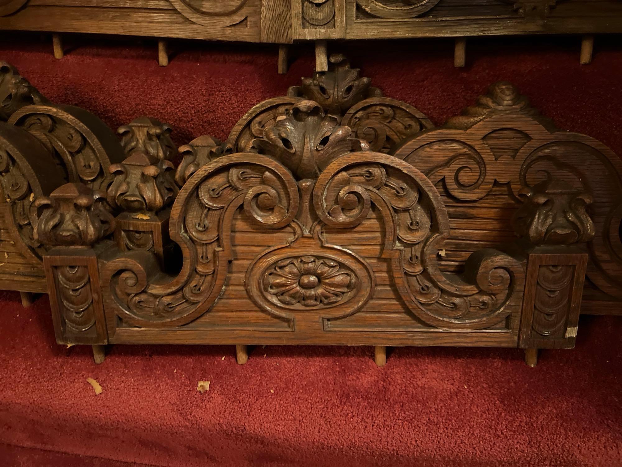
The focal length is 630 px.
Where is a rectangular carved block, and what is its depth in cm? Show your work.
Pixel: (75, 294)
Opposite edges: (67, 247), (82, 343)
Apparent size = sqrt((82 - 67)**2 + (343 - 247)**2) = 97 px
Real size ~ 11.2 cm
Distance = focal length * real size / apparent size = 630 * 11.2 / 97 = 72.7 cm
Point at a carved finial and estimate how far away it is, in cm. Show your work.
Pixel: (307, 140)
Opposite edges: (252, 141), (364, 141)
Apparent size = 364 - 252 = 112 px
Real size ~ 12.6 cm
Distance = focal length * real size / apparent size = 630 * 12.6 / 112 = 70.9 cm
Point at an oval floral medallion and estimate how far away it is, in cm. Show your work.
Pixel: (309, 280)
Opposite edges: (263, 280), (356, 282)
Apparent size = sqrt((356 - 263)**2 + (282 - 280)**2) = 93 px
Real size ~ 10.7 cm
Distance = focal length * real size / apparent size = 630 * 10.7 / 93 = 72.5 cm
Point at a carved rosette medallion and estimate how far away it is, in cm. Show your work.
Pixel: (310, 279)
Opposite edges: (247, 277), (373, 280)
Apparent size = sqrt((373 - 247)**2 + (280 - 277)**2) = 126 px
Real size ~ 14.6 cm
Distance = focal length * real size / apparent size = 630 * 14.6 / 126 = 73.0 cm
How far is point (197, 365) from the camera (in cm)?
78.6
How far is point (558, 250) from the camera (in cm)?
69.6
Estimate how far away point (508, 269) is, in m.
0.71
